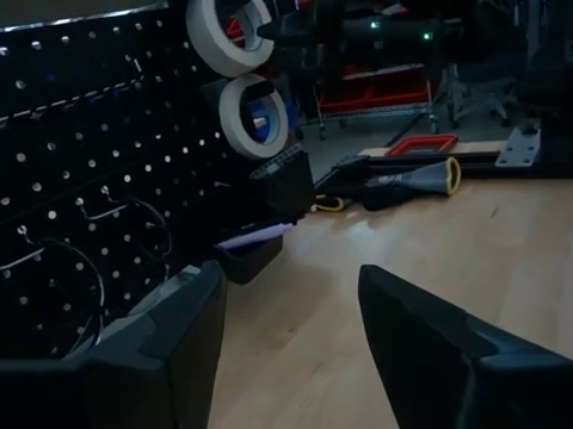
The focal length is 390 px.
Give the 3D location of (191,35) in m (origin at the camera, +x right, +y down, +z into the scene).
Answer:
(-0.113, -0.214, 0.453)

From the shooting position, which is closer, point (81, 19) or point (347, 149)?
point (81, 19)

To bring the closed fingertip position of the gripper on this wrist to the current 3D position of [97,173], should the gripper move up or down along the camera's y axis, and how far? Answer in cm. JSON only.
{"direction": "up", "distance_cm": 6.7}

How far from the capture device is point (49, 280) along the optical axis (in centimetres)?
38.7

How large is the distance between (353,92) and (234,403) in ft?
12.232

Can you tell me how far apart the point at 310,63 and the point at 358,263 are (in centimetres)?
26.3

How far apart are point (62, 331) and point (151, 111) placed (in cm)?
27.7

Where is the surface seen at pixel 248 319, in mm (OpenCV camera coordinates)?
(-45, 124, 451)

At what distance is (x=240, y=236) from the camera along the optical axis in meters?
0.424

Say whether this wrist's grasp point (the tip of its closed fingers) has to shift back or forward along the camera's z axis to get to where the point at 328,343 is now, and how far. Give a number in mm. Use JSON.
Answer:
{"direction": "forward", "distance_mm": 274}

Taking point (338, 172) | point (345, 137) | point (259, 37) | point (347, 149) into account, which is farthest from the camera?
point (345, 137)

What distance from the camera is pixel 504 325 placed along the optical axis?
13.96 inches

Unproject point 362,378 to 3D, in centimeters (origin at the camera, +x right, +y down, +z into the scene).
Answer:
(6.5, 14.2, 33.7)

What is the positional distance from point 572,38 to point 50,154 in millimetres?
642

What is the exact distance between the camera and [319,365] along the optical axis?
14.29 inches

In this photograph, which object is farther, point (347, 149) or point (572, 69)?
point (347, 149)

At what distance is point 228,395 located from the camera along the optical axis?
35.4 centimetres

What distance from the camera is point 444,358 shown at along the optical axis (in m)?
0.070

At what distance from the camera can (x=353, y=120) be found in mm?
3974

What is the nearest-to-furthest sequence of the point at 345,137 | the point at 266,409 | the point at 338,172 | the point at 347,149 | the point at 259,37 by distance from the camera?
1. the point at 266,409
2. the point at 259,37
3. the point at 338,172
4. the point at 347,149
5. the point at 345,137

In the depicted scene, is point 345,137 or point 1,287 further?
point 345,137

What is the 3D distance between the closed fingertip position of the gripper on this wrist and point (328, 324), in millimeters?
318

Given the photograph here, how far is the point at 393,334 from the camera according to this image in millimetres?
90

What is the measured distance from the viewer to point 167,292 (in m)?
0.499

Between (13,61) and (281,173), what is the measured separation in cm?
30.6

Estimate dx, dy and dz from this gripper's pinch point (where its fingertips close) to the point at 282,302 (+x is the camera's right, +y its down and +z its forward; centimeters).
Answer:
(-0.9, 8.6, 35.7)

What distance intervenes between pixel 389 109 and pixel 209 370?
3791 millimetres
